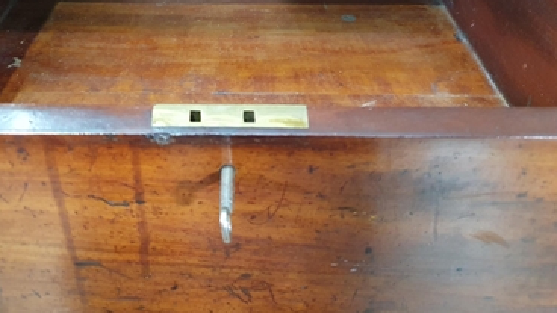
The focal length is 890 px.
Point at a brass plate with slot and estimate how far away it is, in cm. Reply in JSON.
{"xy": [232, 115], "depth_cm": 48.7}
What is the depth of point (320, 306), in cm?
54.6
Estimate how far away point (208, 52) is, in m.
0.741
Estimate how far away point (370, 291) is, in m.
0.537
